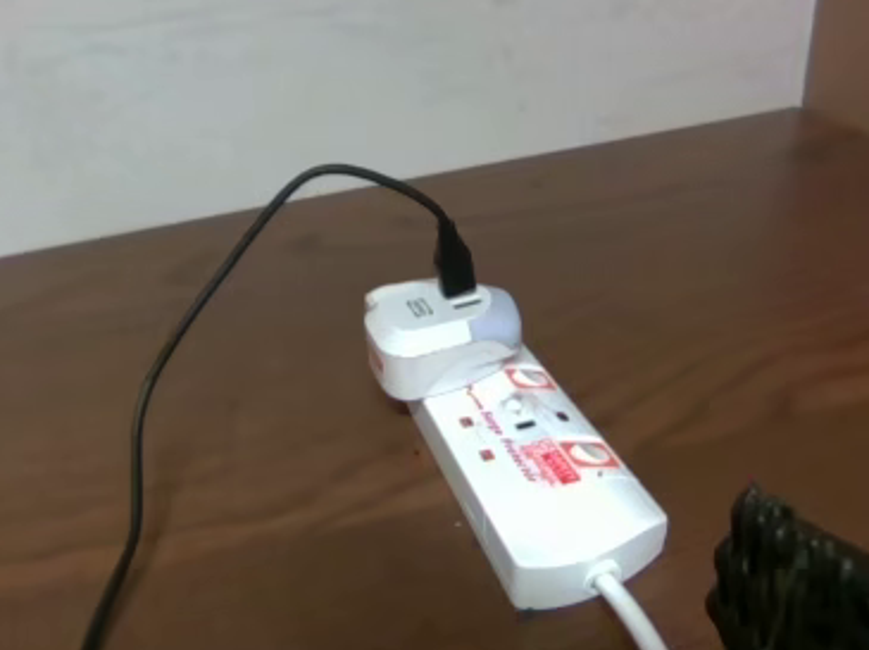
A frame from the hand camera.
Could you estimate how far the white plug block at (563, 515) is from the fingertips of the gripper? (in cm) Answer in a sentence. The Euclidean distance from the gripper fingertips to the white plug block at (563, 515) is 21.0 cm.
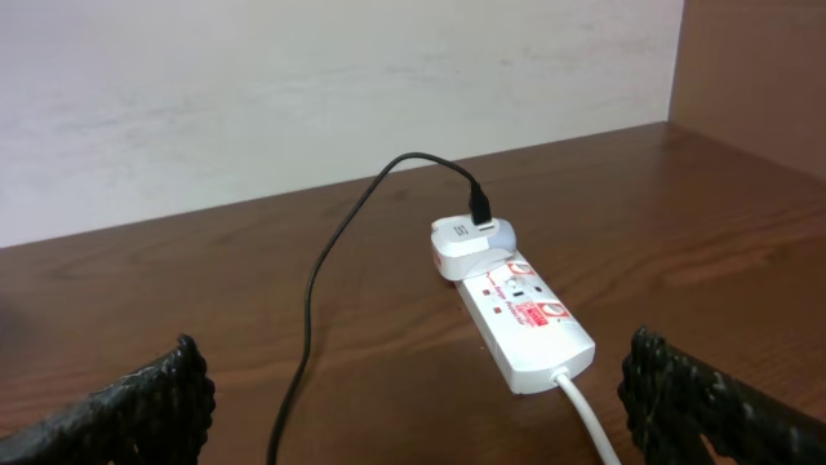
Could you estimate how far the white plug block at (540, 344) is from the fingertips of the gripper? (in cm) Answer in a sentence. The Euclidean distance from the gripper fingertips to the white plug block at (540, 344) is 21.1 cm.
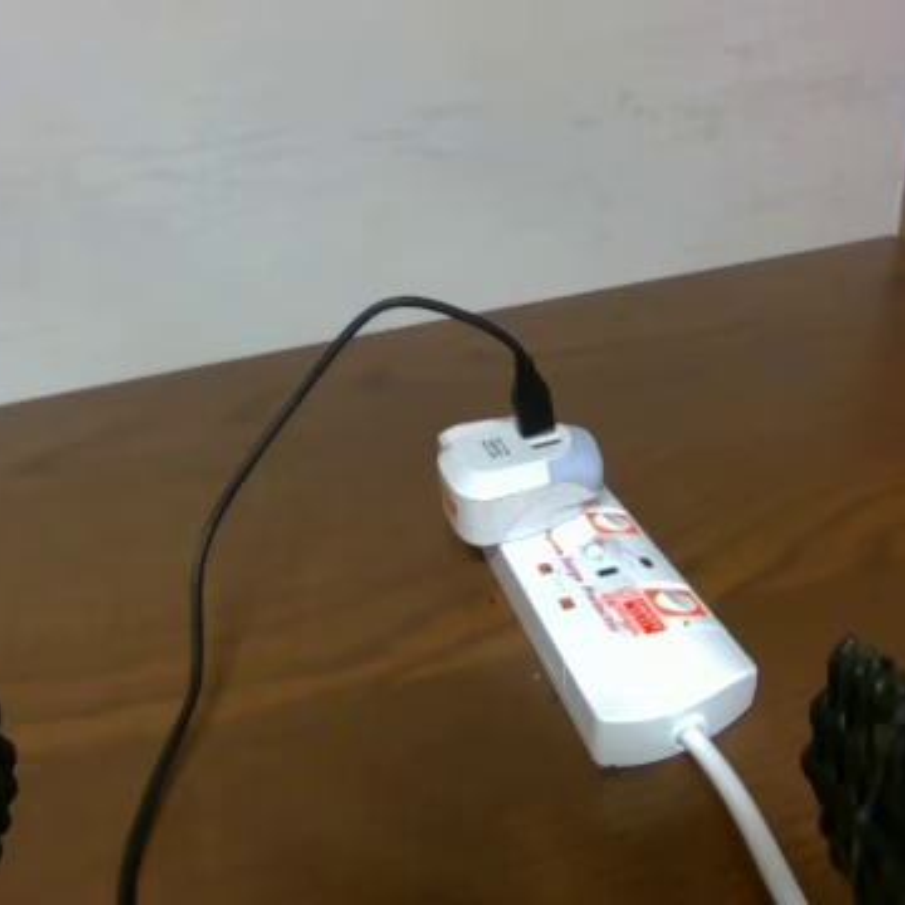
Could you estimate how far the white plug block at (649, 669) is from the fingertips of the gripper? (in cm) Answer in a sentence. The Euclidean distance from the gripper fingertips to the white plug block at (649, 669) is 21.0 cm.
